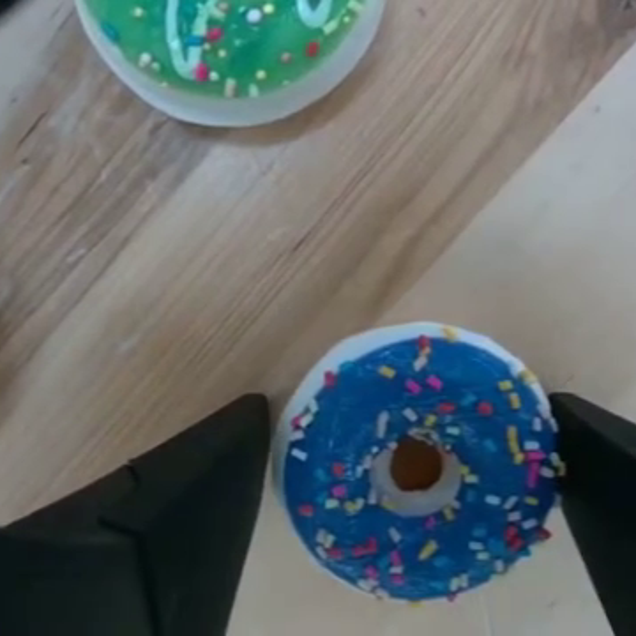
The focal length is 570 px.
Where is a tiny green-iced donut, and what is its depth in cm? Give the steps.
Pixel: (232, 45)
Edges: (106, 63), (355, 63)
Apparent size = 355 - 106 = 249 px
Physical size ~ 3.8 cm
Depth = focal length * physical size / apparent size = 570 * 3.8 / 249 = 8.7 cm
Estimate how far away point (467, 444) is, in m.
0.087
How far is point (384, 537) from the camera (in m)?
0.088
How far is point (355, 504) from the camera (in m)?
0.088
